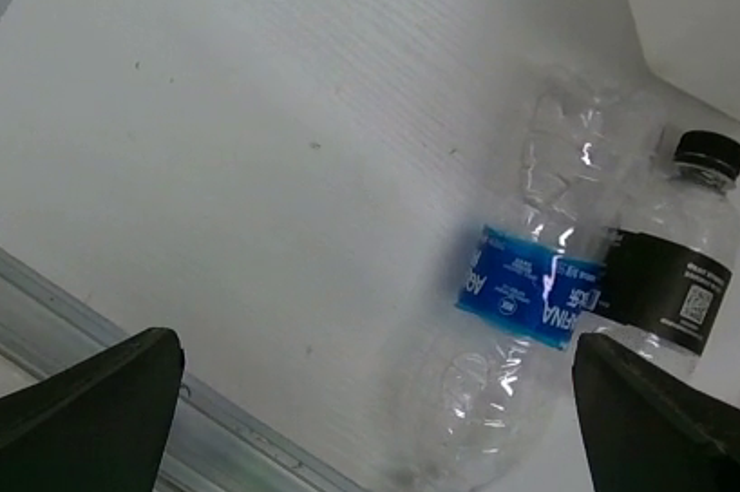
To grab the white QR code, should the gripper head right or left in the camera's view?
Right.
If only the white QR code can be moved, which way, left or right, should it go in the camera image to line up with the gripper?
Left.
